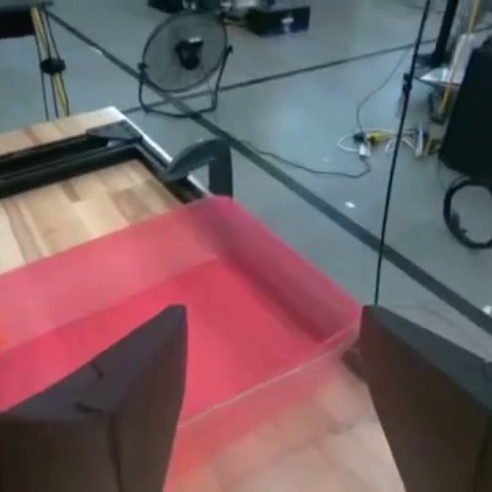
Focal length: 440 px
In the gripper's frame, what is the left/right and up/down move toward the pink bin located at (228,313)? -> 0.7 inches to the left / 5.3 inches down
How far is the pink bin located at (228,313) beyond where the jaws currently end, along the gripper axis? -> 9.8 inches
